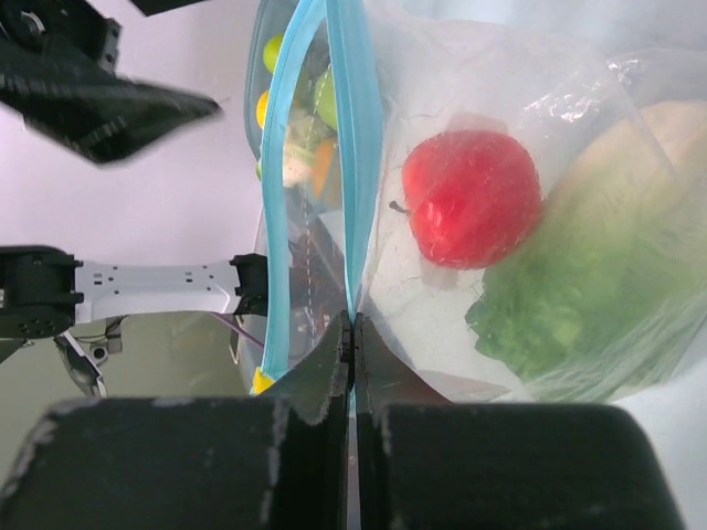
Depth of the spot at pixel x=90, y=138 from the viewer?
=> 240 millimeters
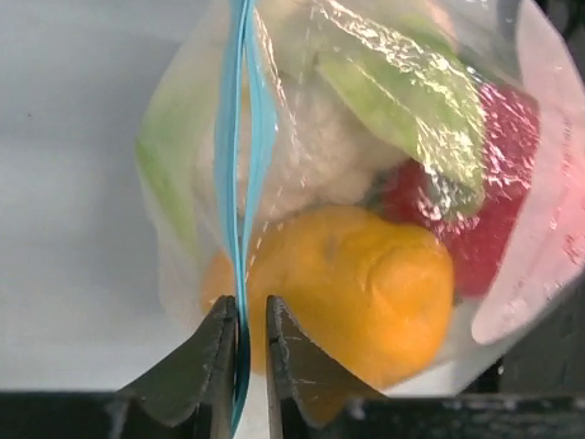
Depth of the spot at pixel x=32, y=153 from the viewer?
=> 243 millimeters
